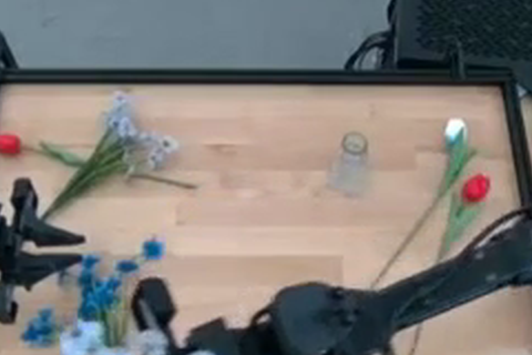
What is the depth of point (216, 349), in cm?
55.9
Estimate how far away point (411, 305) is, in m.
0.659
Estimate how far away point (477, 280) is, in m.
0.646
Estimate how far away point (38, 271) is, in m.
0.874
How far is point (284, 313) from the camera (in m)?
0.576
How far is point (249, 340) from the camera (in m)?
0.629
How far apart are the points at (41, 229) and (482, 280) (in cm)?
52.4
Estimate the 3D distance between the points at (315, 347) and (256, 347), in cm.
7.3
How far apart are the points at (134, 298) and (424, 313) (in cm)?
26.9
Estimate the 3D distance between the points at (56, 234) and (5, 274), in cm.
7.8
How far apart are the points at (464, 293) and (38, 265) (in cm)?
49.4
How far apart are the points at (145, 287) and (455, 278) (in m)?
0.284
